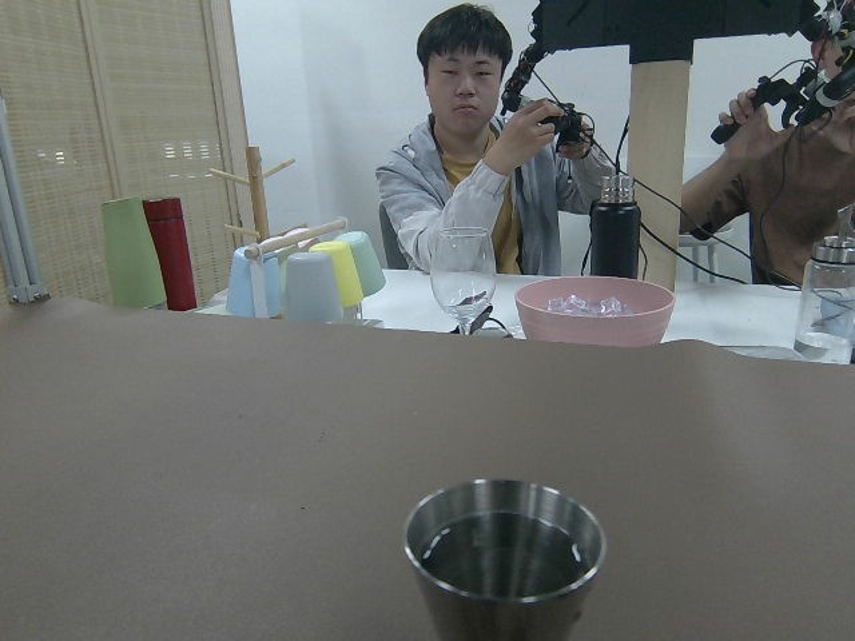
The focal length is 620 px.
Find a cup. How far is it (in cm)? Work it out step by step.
Location: (313, 301)
Edge pixels: (285, 287), (337, 287)
Size in the image = 337 - 285 = 52 px
Physical size: about 6.5 cm
Depth = focal length * physical size / size in the image = 620 * 6.5 / 52 = 77.5 cm
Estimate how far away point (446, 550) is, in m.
0.163
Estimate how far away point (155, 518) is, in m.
0.356
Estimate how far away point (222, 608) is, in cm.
28.7
